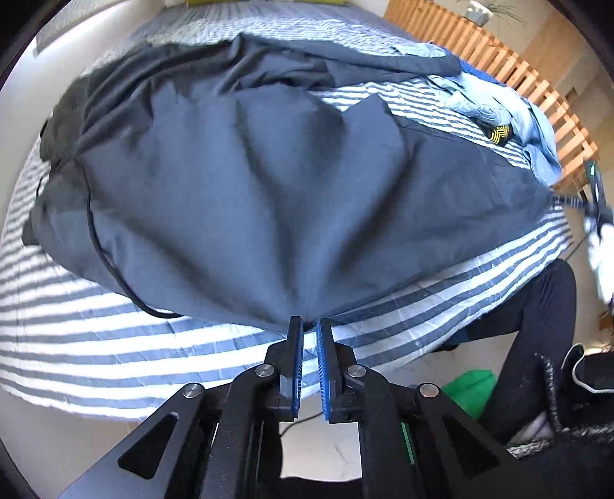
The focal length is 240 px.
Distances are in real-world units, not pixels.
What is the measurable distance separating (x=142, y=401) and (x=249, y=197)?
0.629 ft

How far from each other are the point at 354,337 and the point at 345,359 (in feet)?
0.327

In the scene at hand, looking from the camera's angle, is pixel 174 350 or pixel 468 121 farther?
pixel 468 121

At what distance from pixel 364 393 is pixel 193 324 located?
0.148 m

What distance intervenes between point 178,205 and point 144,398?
164mm

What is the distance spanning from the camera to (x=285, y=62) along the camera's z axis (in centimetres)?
27.5

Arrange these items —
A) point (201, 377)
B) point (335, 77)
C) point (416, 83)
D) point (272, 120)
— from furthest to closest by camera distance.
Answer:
point (416, 83) → point (335, 77) → point (272, 120) → point (201, 377)

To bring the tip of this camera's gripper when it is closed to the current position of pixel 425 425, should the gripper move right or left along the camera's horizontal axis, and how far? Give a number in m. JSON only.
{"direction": "right", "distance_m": 0.032}

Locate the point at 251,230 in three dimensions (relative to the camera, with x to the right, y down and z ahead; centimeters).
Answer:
(-3.8, -2.2, 15.7)

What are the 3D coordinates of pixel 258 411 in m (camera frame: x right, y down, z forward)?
(-0.014, 0.043, 0.057)

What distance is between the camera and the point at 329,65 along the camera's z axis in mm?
317

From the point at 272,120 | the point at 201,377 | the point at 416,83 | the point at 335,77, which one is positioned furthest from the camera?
the point at 416,83

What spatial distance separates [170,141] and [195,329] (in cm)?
17.8

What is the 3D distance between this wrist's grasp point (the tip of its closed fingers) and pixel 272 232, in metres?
0.065

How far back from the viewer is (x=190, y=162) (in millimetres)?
175

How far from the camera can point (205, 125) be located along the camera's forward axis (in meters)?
0.185

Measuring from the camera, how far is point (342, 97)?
293 millimetres

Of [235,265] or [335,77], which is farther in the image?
[335,77]

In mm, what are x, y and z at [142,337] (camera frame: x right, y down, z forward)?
(-136, 62, 153)

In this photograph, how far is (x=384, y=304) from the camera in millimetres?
188

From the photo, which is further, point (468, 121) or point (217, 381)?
point (468, 121)

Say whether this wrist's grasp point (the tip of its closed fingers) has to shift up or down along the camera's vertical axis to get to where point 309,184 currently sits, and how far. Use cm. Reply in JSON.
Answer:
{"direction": "up", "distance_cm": 9.4}

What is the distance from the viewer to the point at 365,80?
1.056ft

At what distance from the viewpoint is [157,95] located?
0.688 feet

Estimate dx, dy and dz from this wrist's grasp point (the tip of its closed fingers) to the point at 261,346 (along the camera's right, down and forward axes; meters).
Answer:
(-0.033, 0.026, 0.029)

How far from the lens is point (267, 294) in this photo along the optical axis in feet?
0.493

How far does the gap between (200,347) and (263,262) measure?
0.085 m
